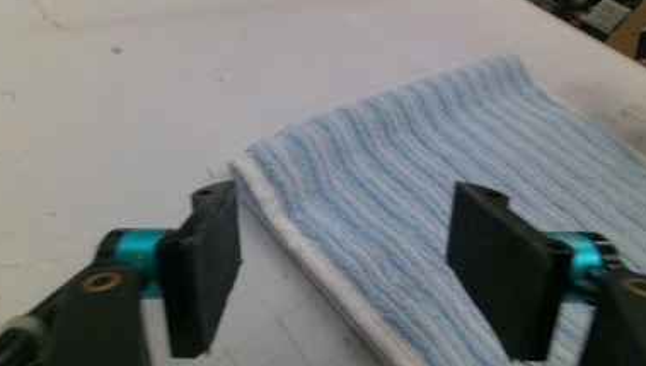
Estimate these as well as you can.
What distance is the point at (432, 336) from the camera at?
about 13.5 cm
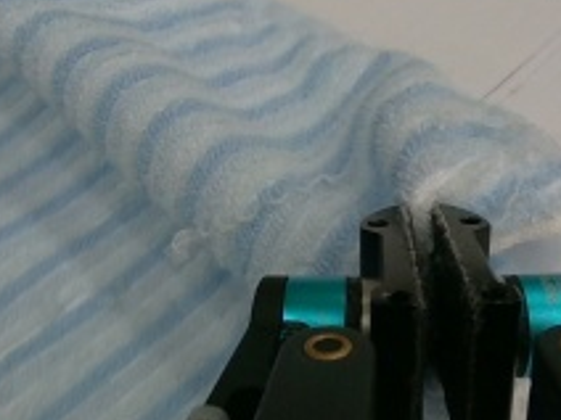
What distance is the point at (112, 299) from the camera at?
about 16.1 cm
